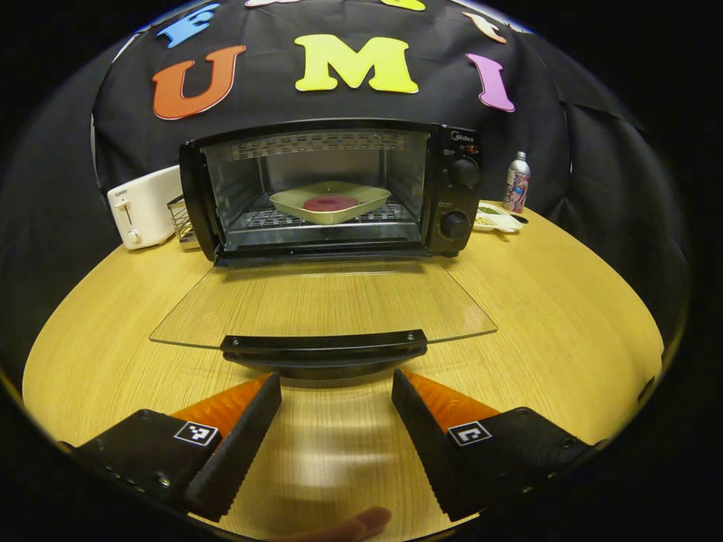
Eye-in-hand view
the spot at (474, 268) distance to camera - 30 cm
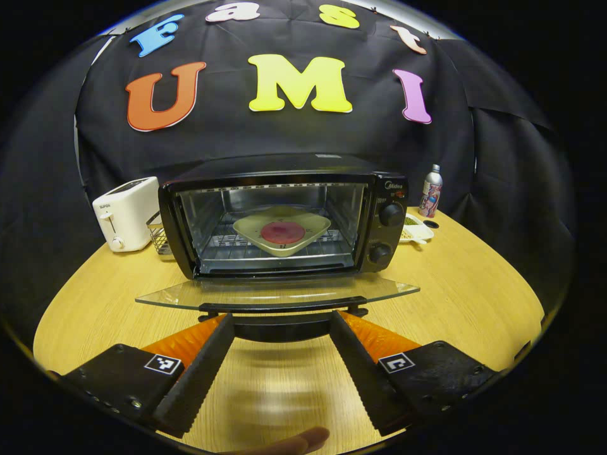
the spot at (253, 175) distance to camera - 21 cm
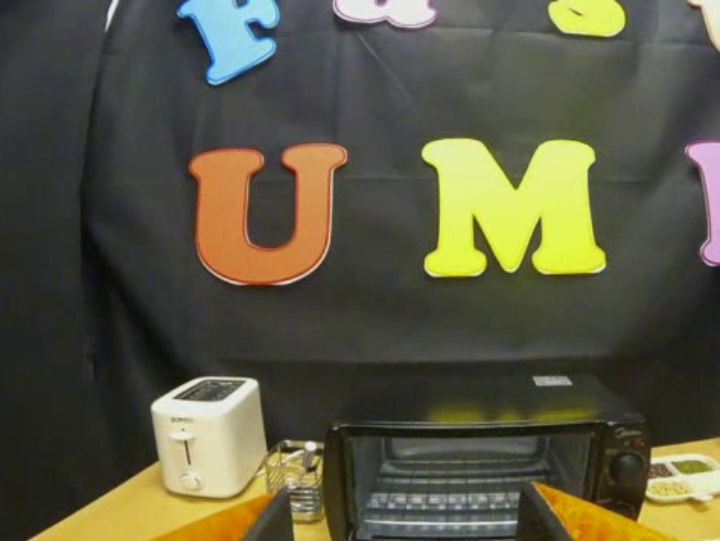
the spot at (620, 404) distance to camera - 43 cm
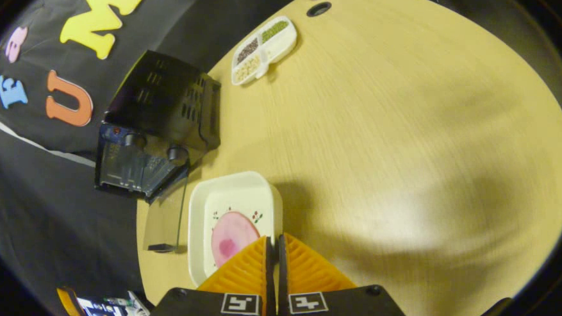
the spot at (323, 61) distance to camera - 24 cm
